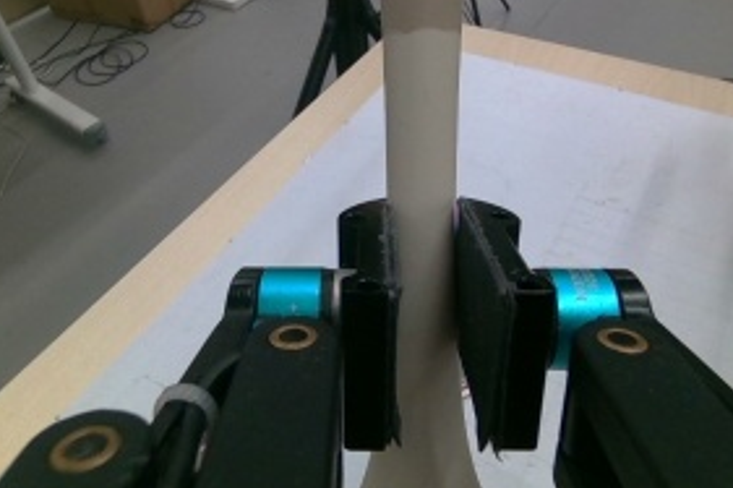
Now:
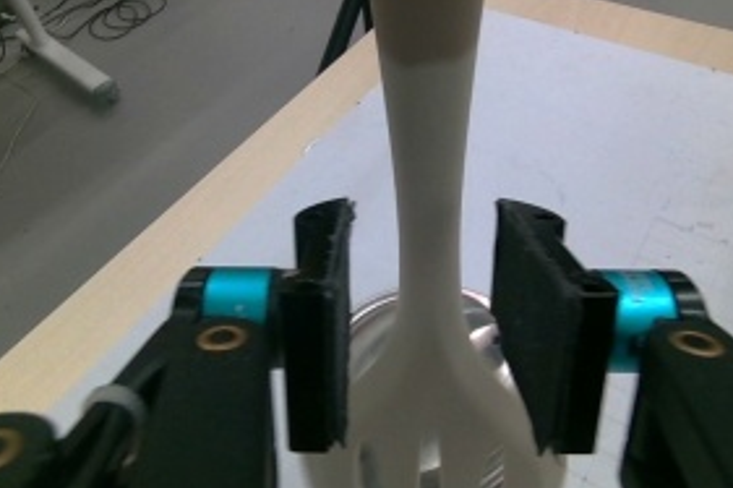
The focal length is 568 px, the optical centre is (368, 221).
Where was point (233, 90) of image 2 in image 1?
[216, 128]
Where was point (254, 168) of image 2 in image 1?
[266, 174]
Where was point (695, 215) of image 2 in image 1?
[605, 193]
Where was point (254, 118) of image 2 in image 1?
[237, 153]
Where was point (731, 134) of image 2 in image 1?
[633, 136]
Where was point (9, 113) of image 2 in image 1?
[0, 155]
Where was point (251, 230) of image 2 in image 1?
[270, 218]
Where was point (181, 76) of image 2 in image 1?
[166, 117]
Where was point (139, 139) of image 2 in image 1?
[129, 175]
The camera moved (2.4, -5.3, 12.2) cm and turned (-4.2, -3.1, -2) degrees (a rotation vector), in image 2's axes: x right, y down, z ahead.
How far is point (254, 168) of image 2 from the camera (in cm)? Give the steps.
Same point in image 1: (266, 174)
Lens distortion: small
With the camera's turn undone = (266, 174) rotated by (4.2, 3.1, 2) degrees = (299, 129)
Parallax in x = 299 − 254 = 45 px
Pixels from centre = 299 − 368 = -69 px
Depth = (focal length × move right − pixels from centre × move ahead) / parallax = (568 × 2.4 − (-69) × 12.2) / 45 = (1363.2 − (-841.8)) / 45 = 2205 / 45 = 49.0 cm
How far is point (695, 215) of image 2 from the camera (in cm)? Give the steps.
Same point in image 1: (605, 193)
Lens distortion: small
With the camera's turn undone = (605, 193) rotated by (4.2, 3.1, 2) degrees = (645, 159)
Parallax in y = 159 − 215 = -56 px
Pixels from centre = 159 − 221 = -62 px
Depth = (focal length × move down − pixels from centre × move ahead) / parallax = (568 × (-5.3) − (-62) × 12.2) / (-56) = (-3010.4 − (-756.4)) / (-56) = -2254 / (-56) = 40.2 cm
